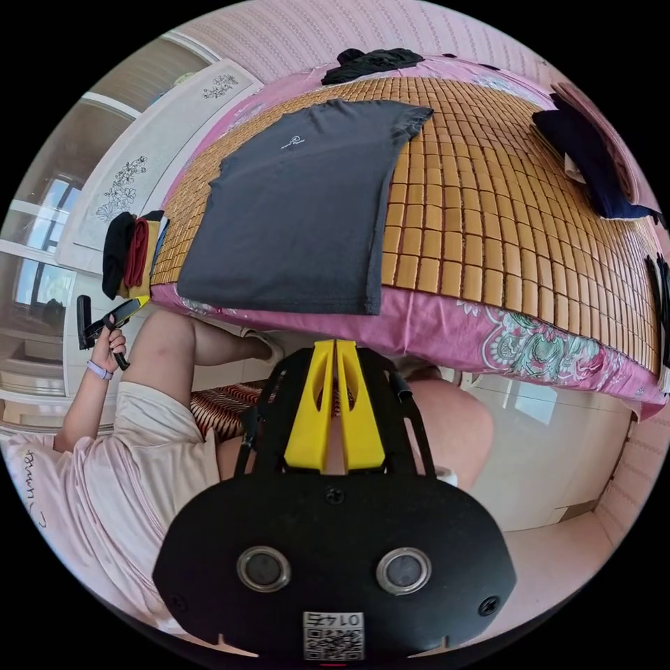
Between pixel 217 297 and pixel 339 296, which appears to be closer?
pixel 339 296

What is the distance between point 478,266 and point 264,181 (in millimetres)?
404

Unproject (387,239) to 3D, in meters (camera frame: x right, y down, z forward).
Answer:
(0.061, -0.122, 0.210)

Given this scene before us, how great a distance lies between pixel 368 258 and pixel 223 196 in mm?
425

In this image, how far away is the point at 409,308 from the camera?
0.20 metres

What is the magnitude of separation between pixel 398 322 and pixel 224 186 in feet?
1.75

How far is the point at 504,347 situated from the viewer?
17.1cm

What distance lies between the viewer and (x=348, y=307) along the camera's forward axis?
0.732 feet

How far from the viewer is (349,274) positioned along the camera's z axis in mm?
217

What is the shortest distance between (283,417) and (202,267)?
0.42m

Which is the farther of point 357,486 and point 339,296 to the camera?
point 339,296

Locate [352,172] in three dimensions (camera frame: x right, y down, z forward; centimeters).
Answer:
(2.5, -25.6, 23.2)

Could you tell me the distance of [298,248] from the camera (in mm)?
249

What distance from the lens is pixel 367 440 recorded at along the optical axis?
0.209 ft

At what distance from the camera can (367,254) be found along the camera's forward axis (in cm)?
21.1

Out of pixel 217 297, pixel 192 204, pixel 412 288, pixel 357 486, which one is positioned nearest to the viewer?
pixel 357 486

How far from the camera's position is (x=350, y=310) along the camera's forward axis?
0.733 feet

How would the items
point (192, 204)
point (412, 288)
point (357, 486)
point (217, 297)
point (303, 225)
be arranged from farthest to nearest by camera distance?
point (192, 204) → point (217, 297) → point (303, 225) → point (412, 288) → point (357, 486)

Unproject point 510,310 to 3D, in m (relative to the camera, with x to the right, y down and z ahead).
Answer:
(0.183, -0.033, 0.157)

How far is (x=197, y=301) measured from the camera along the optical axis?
0.38 meters

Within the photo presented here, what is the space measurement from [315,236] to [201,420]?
402 millimetres

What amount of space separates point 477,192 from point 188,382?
24.70 inches

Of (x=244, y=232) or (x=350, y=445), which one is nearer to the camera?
(x=350, y=445)
